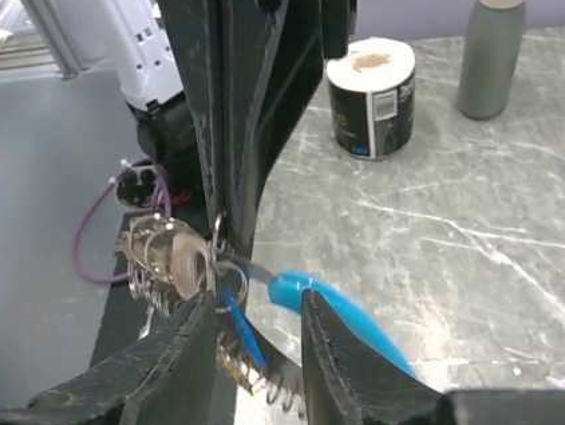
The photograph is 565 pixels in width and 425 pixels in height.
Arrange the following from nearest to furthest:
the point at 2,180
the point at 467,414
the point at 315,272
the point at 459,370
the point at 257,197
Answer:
the point at 467,414 → the point at 257,197 → the point at 459,370 → the point at 315,272 → the point at 2,180

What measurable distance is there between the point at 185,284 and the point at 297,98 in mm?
80

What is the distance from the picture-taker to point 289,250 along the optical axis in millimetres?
587

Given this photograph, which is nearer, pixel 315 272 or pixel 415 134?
pixel 315 272

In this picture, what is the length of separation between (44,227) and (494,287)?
533mm

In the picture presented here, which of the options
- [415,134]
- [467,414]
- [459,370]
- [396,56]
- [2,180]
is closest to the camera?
[467,414]

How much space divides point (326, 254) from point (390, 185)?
0.394 ft

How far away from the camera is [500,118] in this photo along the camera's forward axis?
26.27 inches

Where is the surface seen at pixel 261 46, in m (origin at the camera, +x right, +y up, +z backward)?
(-0.006, 0.048, -0.154)

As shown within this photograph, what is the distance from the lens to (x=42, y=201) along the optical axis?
27.18 inches

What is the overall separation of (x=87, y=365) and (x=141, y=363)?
1.603ft

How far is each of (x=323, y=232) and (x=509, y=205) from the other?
0.21 m

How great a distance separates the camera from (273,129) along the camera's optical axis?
19.4cm

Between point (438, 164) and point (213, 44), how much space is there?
52.0 cm

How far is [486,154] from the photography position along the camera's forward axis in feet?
2.08

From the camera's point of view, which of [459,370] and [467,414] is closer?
[467,414]

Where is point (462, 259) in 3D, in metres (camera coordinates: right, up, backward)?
(0.187, -0.049, -0.546)

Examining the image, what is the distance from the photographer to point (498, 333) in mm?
490

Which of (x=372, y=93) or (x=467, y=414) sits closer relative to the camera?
(x=467, y=414)

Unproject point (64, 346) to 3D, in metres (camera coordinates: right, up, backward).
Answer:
(-0.230, -0.142, -0.546)

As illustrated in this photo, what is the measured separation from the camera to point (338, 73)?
605 millimetres

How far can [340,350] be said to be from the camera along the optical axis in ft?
0.32

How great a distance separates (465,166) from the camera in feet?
2.05
